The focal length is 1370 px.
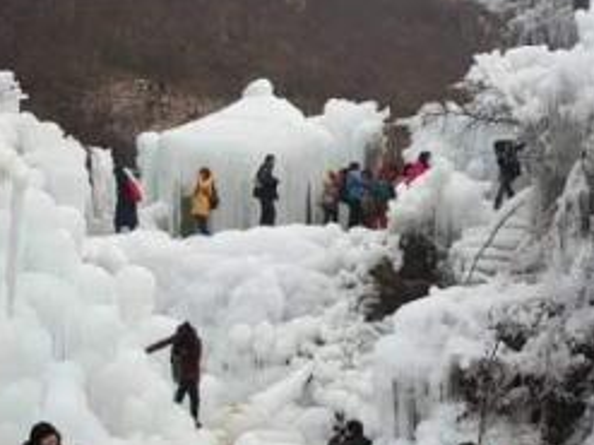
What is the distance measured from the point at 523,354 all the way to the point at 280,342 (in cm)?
313

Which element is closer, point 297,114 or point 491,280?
point 491,280

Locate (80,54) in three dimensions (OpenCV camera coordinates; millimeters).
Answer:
(-4357, -3399, 27679)

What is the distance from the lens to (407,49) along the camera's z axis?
34.1 metres

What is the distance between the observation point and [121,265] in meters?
10.8

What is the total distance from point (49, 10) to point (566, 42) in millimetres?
13097

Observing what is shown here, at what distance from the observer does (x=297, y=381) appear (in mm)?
11566

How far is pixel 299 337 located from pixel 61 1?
17689 mm

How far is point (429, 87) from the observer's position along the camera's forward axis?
107 ft

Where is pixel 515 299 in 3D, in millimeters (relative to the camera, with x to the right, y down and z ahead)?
(1683, 589, 10546)

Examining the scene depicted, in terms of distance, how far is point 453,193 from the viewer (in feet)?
43.4

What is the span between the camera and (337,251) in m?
13.9

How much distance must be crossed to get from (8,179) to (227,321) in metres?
5.68

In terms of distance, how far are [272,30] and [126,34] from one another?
4473mm

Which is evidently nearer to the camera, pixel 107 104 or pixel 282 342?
pixel 282 342

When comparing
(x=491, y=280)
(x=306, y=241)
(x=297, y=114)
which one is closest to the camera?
(x=491, y=280)

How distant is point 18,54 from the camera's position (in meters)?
26.1

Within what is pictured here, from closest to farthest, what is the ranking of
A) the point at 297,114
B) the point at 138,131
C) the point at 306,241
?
the point at 306,241
the point at 297,114
the point at 138,131

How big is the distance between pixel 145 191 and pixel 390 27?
16.0 meters

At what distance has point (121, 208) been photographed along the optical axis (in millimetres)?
17092

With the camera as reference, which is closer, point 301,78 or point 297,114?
point 297,114

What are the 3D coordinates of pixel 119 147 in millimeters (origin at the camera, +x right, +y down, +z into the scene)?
(-3422, -1445, 26539)

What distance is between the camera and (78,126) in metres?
26.3
